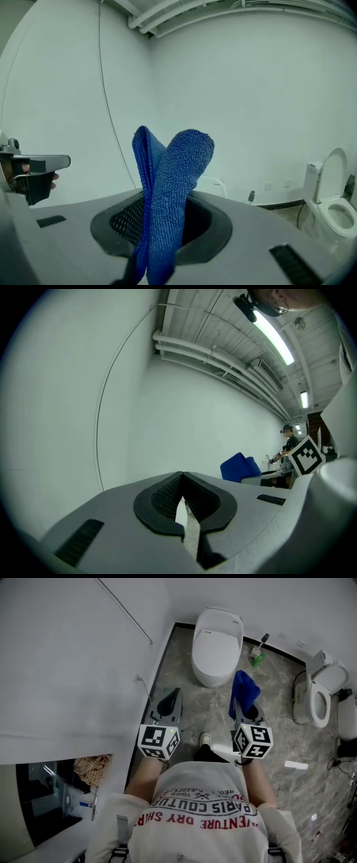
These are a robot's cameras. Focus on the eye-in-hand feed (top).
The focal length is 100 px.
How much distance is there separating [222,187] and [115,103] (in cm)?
113.5

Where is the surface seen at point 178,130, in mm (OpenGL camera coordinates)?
(-3, 154, -1252)

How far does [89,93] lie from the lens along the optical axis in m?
0.497

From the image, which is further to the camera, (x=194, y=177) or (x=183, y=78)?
(x=183, y=78)

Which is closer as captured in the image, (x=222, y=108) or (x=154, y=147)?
(x=154, y=147)

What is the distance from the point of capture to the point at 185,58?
1077mm

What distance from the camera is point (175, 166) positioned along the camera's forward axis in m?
0.086

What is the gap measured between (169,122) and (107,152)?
0.836 meters

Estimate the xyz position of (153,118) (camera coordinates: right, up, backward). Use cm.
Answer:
(-30.0, 28.9, -120.9)

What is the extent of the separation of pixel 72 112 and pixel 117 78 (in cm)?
51.4

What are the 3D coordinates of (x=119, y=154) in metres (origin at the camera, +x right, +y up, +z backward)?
(-0.466, -0.103, -0.724)

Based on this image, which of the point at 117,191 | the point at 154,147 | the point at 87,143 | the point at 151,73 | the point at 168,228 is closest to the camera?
the point at 168,228

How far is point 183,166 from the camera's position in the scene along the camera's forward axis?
0.086 meters

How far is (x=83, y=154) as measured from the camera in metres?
0.471

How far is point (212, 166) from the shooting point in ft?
3.793

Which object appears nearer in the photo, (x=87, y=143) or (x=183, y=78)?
(x=87, y=143)

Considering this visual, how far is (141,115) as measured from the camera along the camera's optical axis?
992 mm

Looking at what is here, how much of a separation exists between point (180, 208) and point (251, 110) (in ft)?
3.895

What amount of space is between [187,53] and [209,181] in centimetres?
148.0

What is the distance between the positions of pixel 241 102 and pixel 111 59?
4.319 ft

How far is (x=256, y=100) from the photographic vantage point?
0.892m

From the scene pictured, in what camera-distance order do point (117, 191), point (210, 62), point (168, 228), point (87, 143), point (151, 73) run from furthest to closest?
point (151, 73)
point (210, 62)
point (117, 191)
point (87, 143)
point (168, 228)

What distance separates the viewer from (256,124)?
0.931 m
